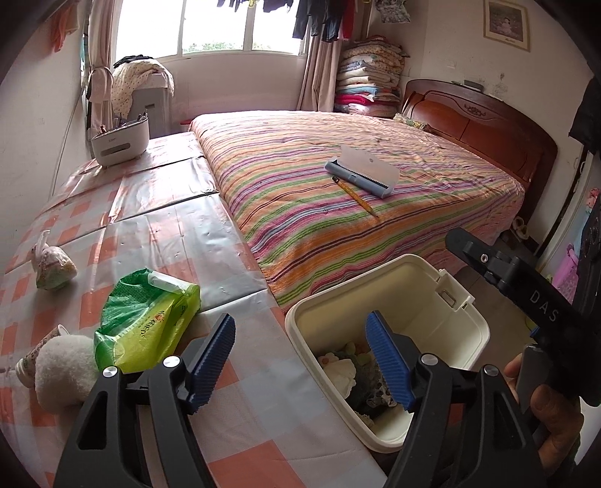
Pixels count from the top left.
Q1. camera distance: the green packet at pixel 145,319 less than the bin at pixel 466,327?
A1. Yes

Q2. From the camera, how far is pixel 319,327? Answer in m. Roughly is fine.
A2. 0.26 metres

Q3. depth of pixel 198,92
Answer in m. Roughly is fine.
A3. 1.84 metres

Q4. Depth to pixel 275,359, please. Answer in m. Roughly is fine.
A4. 0.18 metres

